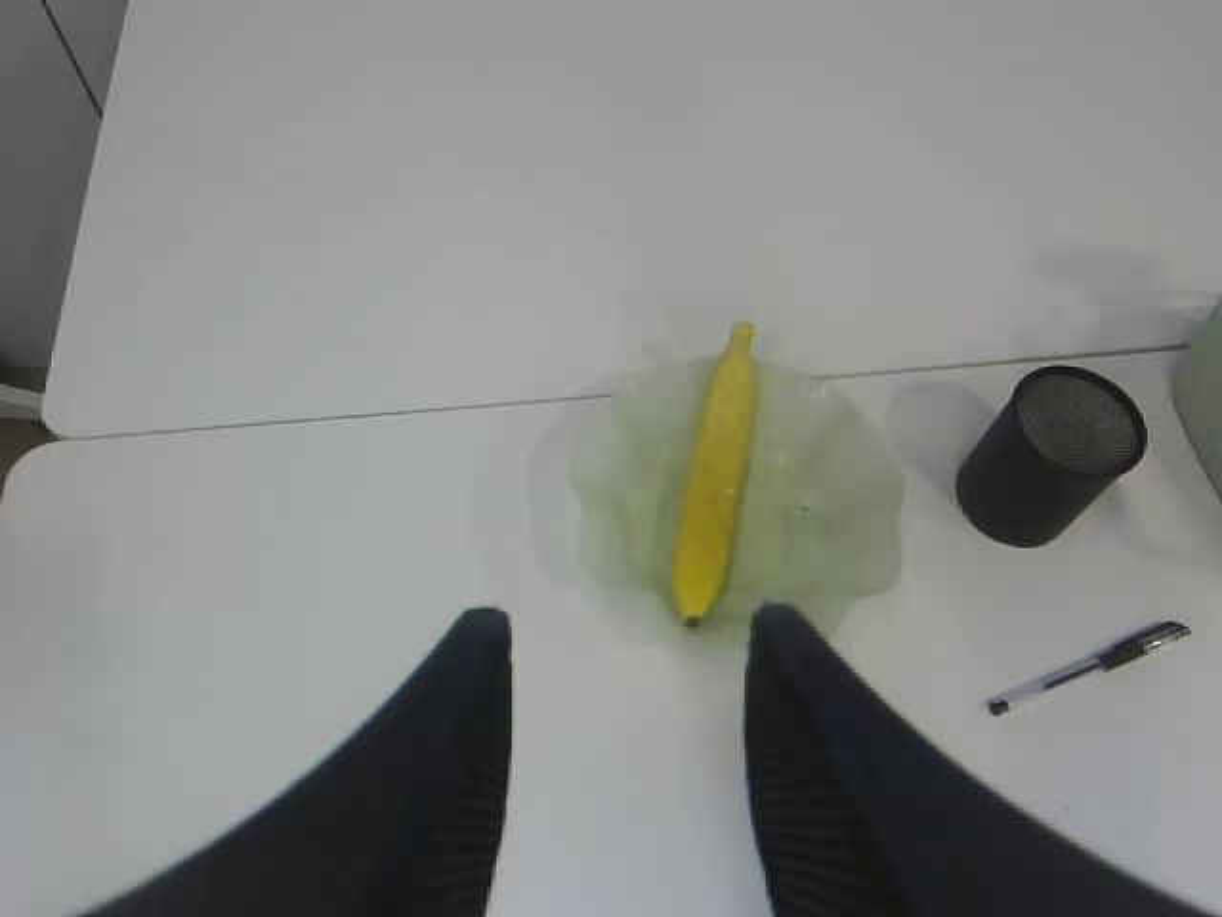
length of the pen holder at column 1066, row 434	4.9 in
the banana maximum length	7.7 in
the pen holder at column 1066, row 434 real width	3.1 in
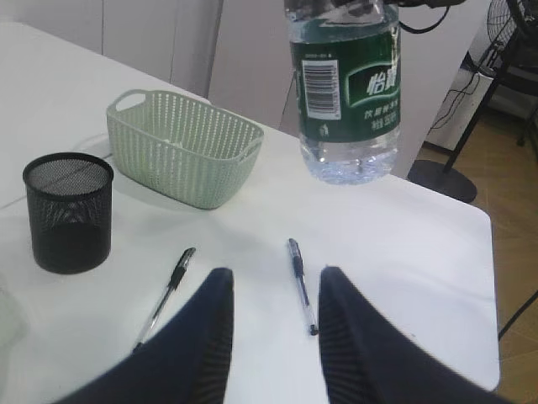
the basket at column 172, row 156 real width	8.2 in
